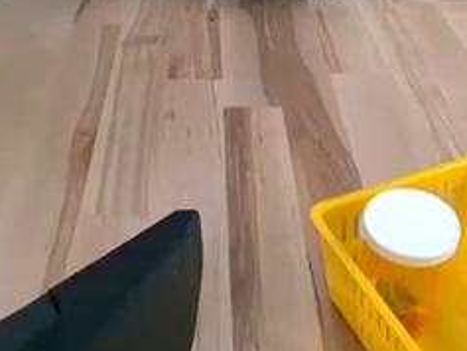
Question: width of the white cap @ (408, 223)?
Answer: 4.5 cm

